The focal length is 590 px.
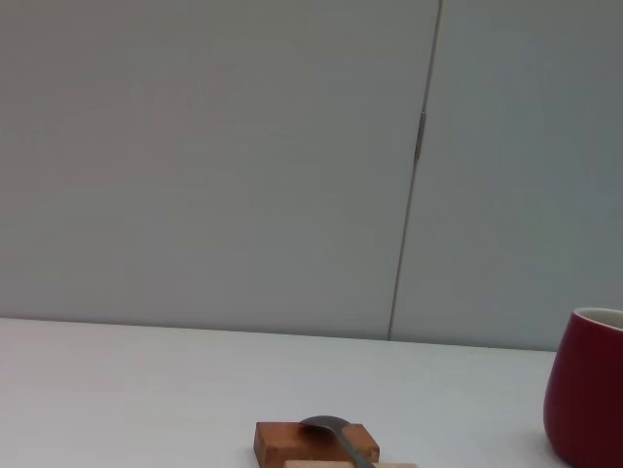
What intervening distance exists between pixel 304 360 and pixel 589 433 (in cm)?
22.5

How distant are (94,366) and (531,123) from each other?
0.449 metres

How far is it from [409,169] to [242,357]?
0.236 m

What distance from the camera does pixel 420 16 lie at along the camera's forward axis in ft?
1.790

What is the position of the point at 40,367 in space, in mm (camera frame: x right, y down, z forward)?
(-183, 90, 414)

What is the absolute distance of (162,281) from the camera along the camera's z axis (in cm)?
54.1

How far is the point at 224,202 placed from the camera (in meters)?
0.540

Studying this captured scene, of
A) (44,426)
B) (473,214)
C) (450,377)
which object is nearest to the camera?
(44,426)

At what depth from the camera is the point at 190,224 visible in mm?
538

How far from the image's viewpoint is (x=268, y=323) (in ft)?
1.855

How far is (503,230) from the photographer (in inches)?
23.39

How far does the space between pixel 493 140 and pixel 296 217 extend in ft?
0.673

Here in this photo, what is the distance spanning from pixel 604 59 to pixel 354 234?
0.980 feet

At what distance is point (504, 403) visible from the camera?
0.445 meters

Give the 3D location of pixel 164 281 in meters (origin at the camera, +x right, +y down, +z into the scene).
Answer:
(-0.129, 0.041, 0.542)

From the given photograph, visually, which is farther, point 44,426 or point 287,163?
point 287,163

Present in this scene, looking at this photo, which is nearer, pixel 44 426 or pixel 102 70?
pixel 44 426

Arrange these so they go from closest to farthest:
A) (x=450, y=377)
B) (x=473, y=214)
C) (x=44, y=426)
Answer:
(x=44, y=426) → (x=450, y=377) → (x=473, y=214)

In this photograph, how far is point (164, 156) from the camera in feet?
1.717

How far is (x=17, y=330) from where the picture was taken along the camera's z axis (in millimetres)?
491

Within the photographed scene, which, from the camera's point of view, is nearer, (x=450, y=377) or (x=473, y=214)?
(x=450, y=377)

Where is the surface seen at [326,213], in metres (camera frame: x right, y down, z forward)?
(0.020, -0.022, 0.559)

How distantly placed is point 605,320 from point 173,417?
278 mm
